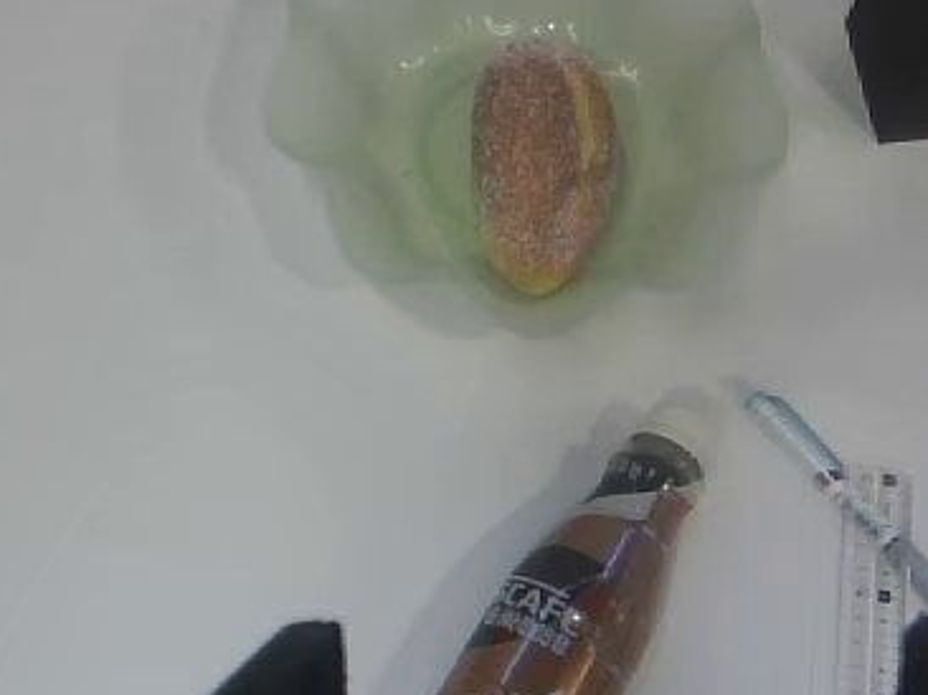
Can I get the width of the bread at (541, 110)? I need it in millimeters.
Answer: roughly 58 millimeters
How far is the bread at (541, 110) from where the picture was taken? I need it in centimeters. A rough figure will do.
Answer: Close to 51 centimeters.
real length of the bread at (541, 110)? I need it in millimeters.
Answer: 108 millimeters.
